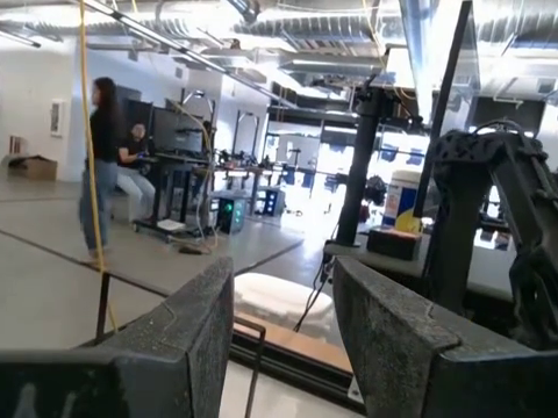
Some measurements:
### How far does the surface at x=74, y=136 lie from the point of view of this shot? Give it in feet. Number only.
18.3

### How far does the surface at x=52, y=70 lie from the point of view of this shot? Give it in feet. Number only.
17.9

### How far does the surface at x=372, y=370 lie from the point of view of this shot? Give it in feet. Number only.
0.3

